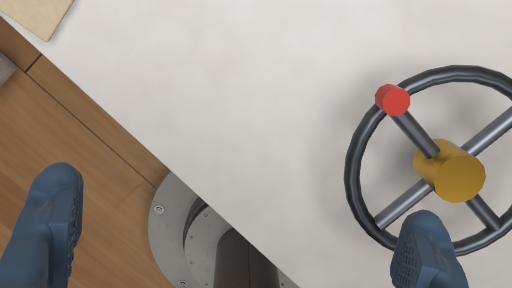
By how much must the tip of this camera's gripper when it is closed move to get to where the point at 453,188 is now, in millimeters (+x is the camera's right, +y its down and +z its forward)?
(141, -1, 123)

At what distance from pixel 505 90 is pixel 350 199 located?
0.13m

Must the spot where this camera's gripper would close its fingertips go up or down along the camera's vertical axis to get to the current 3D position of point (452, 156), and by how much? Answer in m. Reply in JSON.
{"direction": "up", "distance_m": 0.023}

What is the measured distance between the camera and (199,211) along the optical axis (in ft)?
3.54

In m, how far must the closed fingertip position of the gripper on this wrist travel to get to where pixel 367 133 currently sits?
0.15

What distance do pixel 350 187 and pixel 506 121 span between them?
0.383 ft

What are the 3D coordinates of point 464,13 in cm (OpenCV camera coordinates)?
(16.6, -10.4, 34.1)

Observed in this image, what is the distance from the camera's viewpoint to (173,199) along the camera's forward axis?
1.16 metres

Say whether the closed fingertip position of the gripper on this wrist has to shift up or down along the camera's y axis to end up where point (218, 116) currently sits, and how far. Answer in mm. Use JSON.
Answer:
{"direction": "up", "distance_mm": 54}

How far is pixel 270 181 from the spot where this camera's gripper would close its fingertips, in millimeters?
206

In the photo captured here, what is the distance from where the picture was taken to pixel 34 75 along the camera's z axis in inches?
42.88

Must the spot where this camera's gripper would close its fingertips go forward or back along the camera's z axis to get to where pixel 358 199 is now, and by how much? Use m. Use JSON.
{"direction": "forward", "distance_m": 0.139}

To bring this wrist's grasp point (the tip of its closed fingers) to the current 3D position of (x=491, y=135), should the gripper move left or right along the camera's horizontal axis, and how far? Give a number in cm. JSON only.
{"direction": "right", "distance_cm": 17.0}

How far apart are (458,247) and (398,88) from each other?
14.9 centimetres

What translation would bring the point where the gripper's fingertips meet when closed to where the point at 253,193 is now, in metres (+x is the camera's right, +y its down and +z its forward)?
(0.003, 0.013, 0.208)

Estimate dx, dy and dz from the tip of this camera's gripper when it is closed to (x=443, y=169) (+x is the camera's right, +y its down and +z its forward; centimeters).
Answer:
(13.3, -1.4, 11.8)

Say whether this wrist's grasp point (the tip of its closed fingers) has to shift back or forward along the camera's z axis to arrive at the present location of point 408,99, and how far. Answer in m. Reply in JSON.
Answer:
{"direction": "forward", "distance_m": 0.092}

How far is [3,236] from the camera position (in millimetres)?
1225

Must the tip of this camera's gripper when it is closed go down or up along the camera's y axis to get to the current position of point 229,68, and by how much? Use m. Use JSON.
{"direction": "up", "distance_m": 0.092}

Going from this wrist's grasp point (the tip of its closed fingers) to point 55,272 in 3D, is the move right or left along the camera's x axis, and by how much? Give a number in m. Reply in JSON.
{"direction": "left", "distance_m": 0.057}
